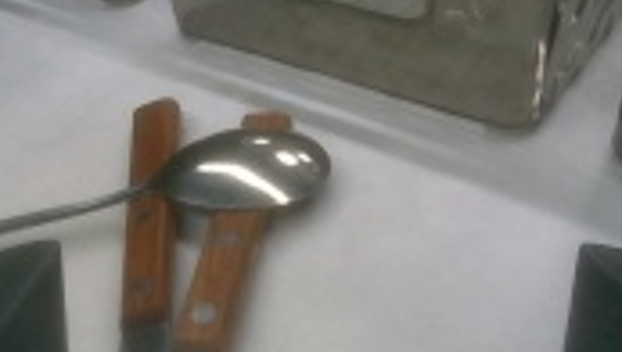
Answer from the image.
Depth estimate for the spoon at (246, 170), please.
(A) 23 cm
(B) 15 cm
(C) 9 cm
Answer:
A
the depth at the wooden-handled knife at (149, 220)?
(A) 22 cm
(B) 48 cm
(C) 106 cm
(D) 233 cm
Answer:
A
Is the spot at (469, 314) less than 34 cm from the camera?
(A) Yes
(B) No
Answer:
A
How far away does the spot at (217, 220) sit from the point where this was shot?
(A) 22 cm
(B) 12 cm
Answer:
A
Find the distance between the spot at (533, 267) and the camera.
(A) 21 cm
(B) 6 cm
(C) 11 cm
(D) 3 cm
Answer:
A
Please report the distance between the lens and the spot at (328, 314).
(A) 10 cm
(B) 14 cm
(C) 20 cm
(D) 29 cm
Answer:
C
